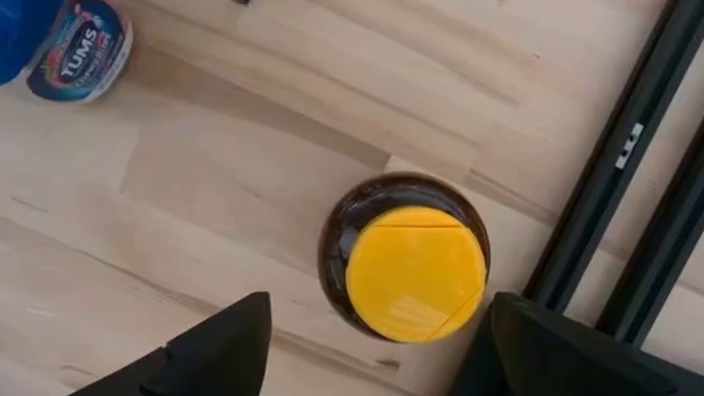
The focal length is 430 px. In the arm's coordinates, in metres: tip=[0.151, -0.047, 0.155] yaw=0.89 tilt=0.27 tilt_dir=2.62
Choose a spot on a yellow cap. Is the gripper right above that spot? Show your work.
Yellow cap: pixel (416, 270)
Going straight down, the gripper lands at: (382, 278)
Offset right in the image ≈ 0.011 m
Offset up in the image ≈ 0.002 m
Image right, in the arm's axes = (cos(yaw), sin(yaw)) = (cos(0.89), sin(0.89)) = (0.629, 0.777)
Image up, in the arm's axes = (-sin(yaw), cos(yaw)) = (-0.777, 0.629)
Move = offset right · image right + offset up · image up = 0.011 · (0.629, 0.777) + 0.002 · (-0.777, 0.629) = (0.005, 0.010) m
New position = tip + move = (0.151, -0.047) + (0.005, 0.010) = (0.156, -0.037) m
Distance to move = √(0.005² + 0.010²) = 0.011 m
Lined up (within 0.02 m)? 0.011 < 0.02, so yes
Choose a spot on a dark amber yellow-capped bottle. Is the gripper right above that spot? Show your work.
Dark amber yellow-capped bottle: pixel (404, 239)
Going straight down, the gripper lands at: (382, 278)
Offset right in the image ≈ 0.007 m
Offset up in the image ≈ 0.013 m
Image right, in the arm's axes = (cos(yaw), sin(yaw)) = (cos(0.89), sin(0.89)) = (0.629, 0.777)
Image up, in the arm's axes = (-sin(yaw), cos(yaw)) = (-0.777, 0.629)
Move = offset right · image right + offset up · image up = 0.007 · (0.629, 0.777) + 0.013 · (-0.777, 0.629) = (-0.006, 0.014) m
New position = tip + move = (0.151, -0.047) + (-0.006, 0.014) = (0.145, -0.033) m
Distance to move = √((-0.006)² + 0.014²) = 0.015 m
Lined up (within 0.02 m)? 0.015 < 0.02, so yes
